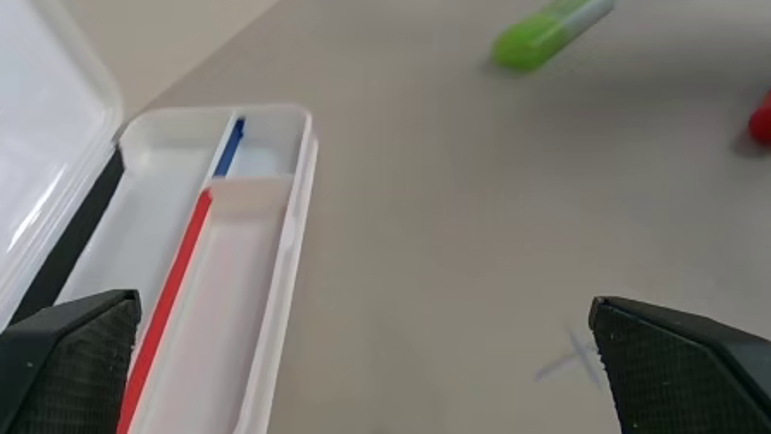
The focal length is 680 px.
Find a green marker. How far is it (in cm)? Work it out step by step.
Location: (541, 35)
Endpoints: (549, 6), (571, 40)
Size in the image = sqrt((571 - 549)^2 + (40 - 6)^2) = 40 px
Physical size: about 2.2 cm
Distance from the camera = focal length * physical size / size in the image = 680 * 2.2 / 40 = 37.4 cm
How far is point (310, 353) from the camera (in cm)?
19.4
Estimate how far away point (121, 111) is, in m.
0.308
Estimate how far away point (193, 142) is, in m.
0.295
